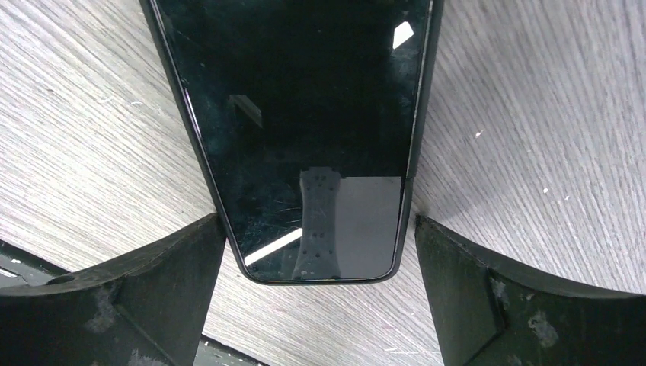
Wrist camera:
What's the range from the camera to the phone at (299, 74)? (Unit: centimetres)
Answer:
9.3
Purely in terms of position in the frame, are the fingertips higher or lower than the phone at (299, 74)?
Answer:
lower
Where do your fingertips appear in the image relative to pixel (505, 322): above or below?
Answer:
above
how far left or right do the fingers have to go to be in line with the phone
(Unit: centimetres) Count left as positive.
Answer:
0.4
